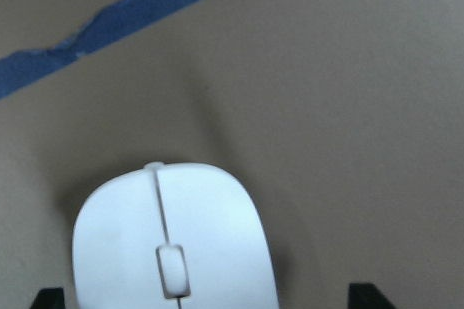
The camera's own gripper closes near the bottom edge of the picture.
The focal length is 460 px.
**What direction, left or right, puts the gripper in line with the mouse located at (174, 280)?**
Left, judging by the image.

